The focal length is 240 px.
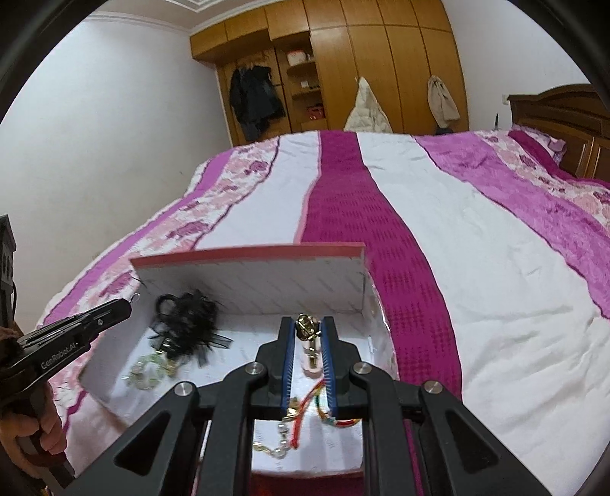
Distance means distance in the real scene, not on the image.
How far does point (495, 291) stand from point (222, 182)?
38.28 inches

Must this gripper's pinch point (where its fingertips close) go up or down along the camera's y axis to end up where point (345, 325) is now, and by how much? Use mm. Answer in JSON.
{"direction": "down", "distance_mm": 22}

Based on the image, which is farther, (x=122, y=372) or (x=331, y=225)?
(x=331, y=225)

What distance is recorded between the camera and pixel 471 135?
0.849 metres

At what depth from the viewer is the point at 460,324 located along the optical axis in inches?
7.06

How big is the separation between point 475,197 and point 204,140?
9.051 ft

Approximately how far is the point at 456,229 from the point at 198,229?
517mm

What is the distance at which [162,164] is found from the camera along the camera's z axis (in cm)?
172.0

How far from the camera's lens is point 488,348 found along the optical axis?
5.82 inches

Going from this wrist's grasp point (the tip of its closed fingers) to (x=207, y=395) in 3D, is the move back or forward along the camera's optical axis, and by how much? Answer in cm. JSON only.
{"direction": "back", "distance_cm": 6.3}

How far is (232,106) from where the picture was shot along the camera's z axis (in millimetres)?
2479

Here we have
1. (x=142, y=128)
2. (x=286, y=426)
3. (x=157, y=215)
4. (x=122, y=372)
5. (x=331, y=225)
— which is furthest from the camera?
(x=142, y=128)

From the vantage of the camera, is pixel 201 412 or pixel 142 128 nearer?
pixel 201 412

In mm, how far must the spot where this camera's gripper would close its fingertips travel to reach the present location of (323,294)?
91

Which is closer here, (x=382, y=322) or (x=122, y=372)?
(x=382, y=322)

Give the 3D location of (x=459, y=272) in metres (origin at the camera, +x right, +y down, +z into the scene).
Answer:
(0.187, 0.009, 0.239)

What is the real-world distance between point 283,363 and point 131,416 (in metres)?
0.202

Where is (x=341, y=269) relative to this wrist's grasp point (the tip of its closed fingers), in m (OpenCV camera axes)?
(0.029, -0.033, 0.065)

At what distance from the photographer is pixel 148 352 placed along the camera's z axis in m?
0.211

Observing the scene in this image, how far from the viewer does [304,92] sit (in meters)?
2.162

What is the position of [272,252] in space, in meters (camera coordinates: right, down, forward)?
(-0.028, -0.010, 0.196)

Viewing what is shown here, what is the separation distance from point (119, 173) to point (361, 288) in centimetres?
196.6

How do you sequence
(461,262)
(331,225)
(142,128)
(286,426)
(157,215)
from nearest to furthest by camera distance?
1. (286,426)
2. (461,262)
3. (331,225)
4. (157,215)
5. (142,128)

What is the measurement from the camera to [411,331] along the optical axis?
19.4cm

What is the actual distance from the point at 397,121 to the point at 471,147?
1.514 metres

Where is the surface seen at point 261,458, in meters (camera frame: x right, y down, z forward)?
(-0.031, 0.137, 0.121)

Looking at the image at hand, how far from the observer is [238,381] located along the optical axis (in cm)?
7.0
